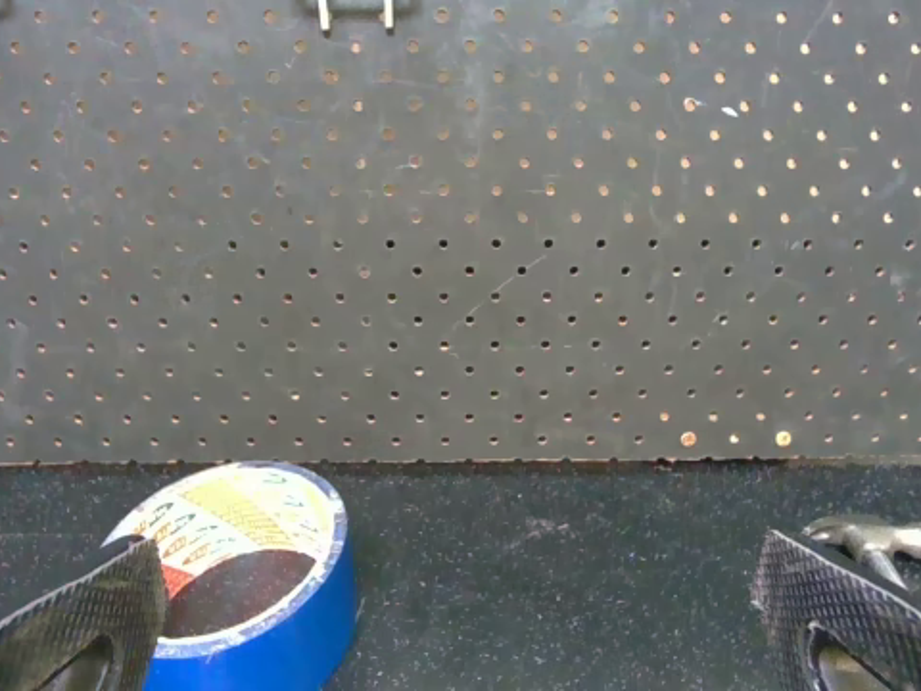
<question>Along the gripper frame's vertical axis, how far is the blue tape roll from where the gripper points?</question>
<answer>11.5 centimetres down</answer>
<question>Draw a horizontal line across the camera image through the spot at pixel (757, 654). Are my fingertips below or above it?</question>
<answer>above</answer>
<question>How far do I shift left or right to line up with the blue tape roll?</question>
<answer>6.3 centimetres to the left</answer>
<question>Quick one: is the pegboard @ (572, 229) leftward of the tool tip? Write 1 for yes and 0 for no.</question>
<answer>0</answer>
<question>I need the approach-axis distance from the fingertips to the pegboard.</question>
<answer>22.1 centimetres</answer>
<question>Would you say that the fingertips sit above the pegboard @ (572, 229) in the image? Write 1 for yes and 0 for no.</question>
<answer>0</answer>
